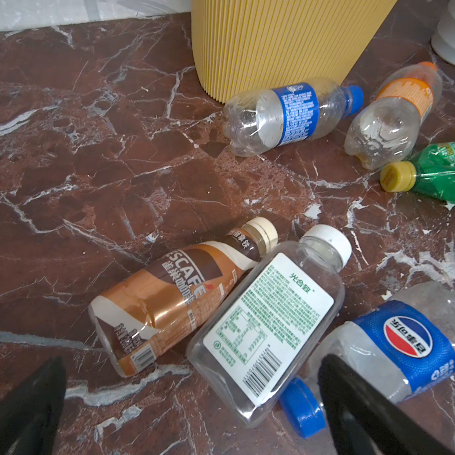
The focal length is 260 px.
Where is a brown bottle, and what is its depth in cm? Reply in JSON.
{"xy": [147, 313], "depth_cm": 16.7}
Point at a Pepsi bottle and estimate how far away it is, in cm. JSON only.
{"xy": [426, 335], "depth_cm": 17.3}
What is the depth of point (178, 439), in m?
0.19
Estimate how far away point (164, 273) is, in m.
0.18
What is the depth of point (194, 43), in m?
0.35
